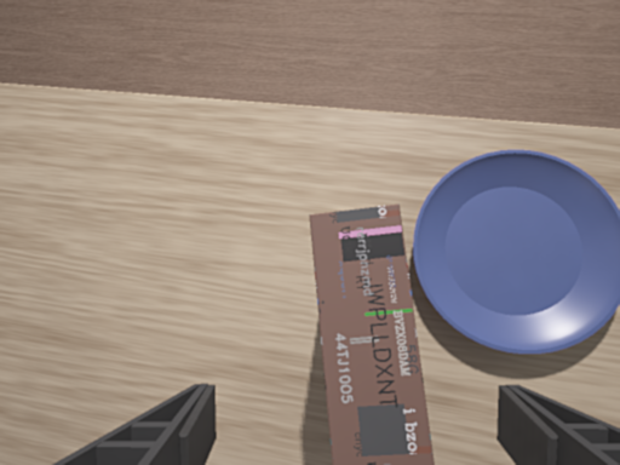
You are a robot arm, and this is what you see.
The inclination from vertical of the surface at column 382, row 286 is 90 deg.
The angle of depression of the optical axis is 78 deg.
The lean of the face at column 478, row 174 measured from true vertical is 62 deg.
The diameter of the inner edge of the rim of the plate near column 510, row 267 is 15 centimeters.
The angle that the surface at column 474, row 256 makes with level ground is 0 deg.
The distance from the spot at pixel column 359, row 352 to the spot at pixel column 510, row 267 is 18 centimeters.
